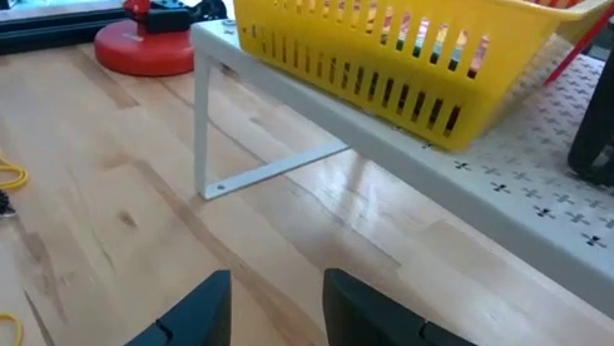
Operator: fingertips to the yellow basket at (347,44), full move in tool frame pls
Answer in centimeters.
Robot: right: 3.3, up: 6.7, forward: 9.8
Operator: I need to point straight at the black basket at (609,154). How much left/right, how much up/down (centimeters)?
Robot: right: 12.6, up: 2.7
Operator: Would the gripper still be short of the black basket at (609,154) after advancing 3 cm in the direction it points?
Robot: yes
